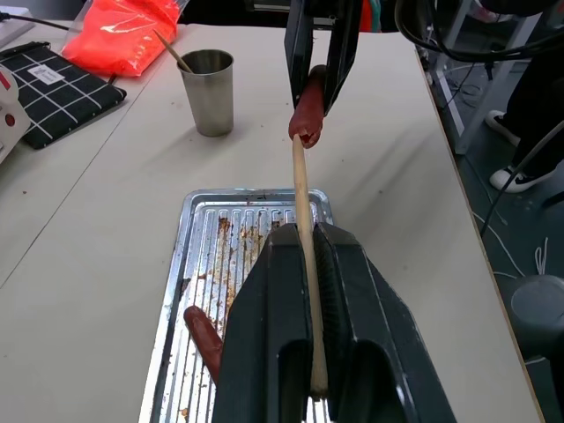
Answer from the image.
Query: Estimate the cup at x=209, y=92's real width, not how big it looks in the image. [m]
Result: I'd say 0.049 meters.
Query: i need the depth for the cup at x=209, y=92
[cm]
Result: 37.2 centimeters or so.
